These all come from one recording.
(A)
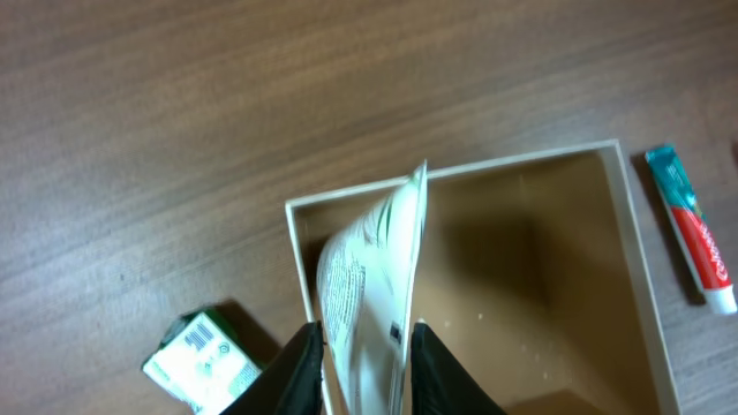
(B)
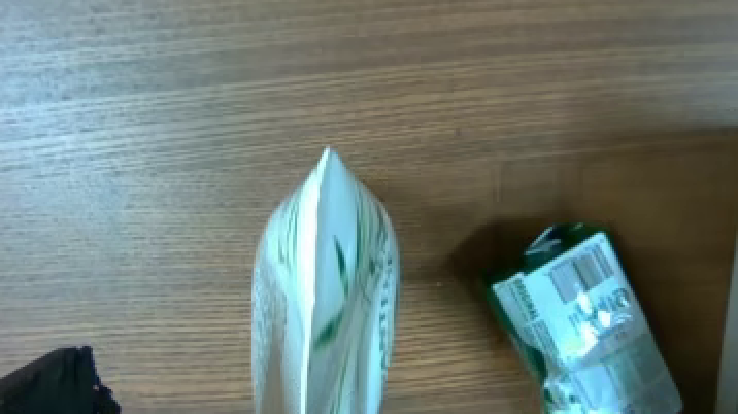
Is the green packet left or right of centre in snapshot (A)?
Left.

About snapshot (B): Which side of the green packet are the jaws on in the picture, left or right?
Left.

